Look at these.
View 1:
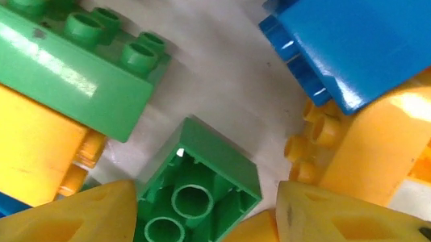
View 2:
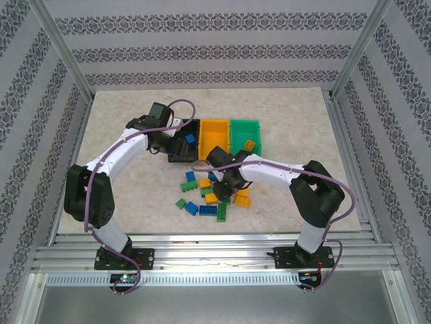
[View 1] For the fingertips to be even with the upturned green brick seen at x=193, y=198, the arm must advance 8 mm.
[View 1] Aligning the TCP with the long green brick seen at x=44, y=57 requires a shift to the left.
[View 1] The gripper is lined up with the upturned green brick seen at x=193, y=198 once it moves 4 mm left and 9 mm down.
